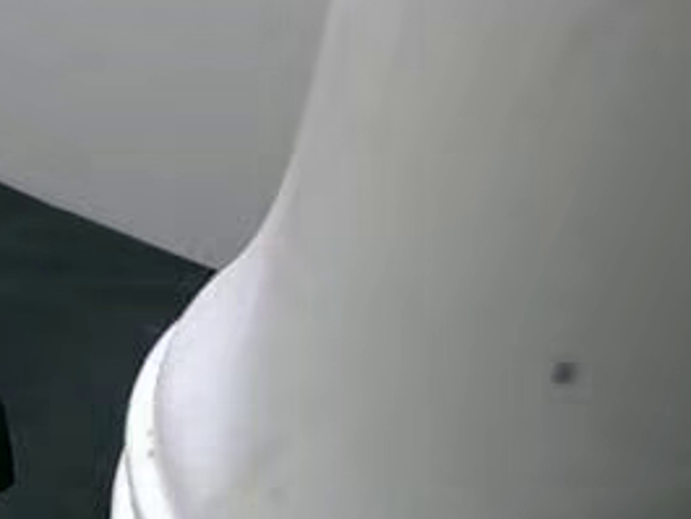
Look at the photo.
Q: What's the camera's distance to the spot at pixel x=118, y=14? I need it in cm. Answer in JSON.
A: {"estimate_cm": 52.9}
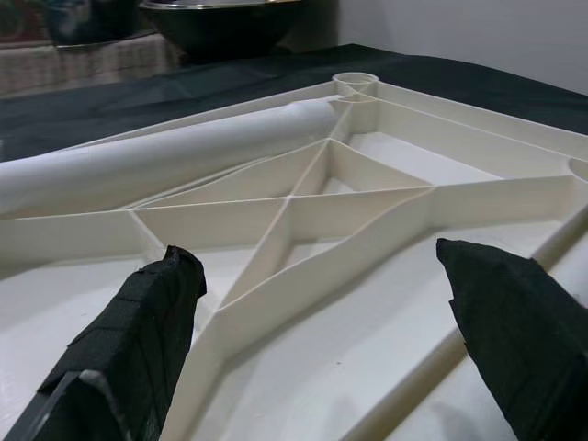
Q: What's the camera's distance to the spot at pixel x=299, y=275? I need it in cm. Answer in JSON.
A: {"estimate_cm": 18.8}
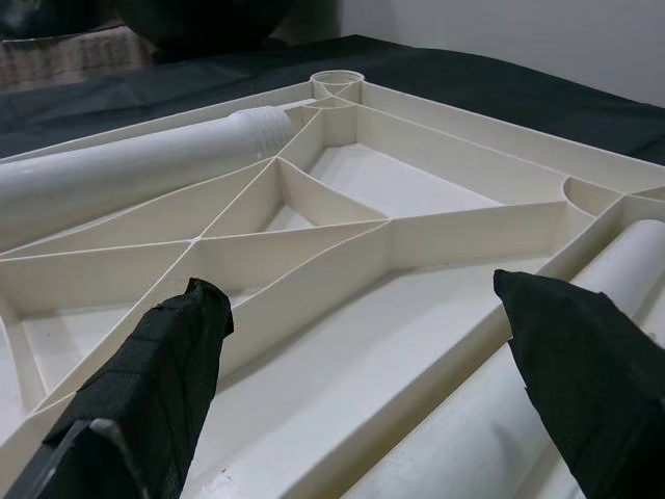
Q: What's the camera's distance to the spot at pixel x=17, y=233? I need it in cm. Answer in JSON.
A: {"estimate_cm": 22.4}
